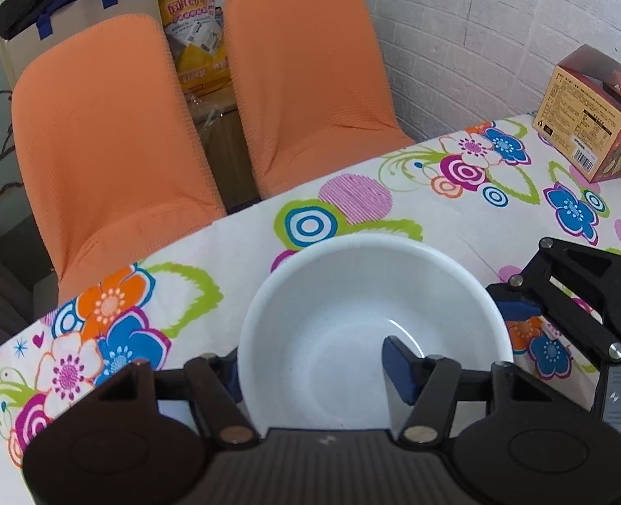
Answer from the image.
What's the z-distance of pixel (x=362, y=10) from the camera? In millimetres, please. About 567 mm.
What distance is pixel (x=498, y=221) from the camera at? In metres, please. About 0.232 m.
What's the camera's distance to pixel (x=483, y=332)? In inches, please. About 4.6 in.
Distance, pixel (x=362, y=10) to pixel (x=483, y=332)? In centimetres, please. About 75.2 cm.
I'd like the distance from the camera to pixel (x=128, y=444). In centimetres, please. About 5.0 cm.
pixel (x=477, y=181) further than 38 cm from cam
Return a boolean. False
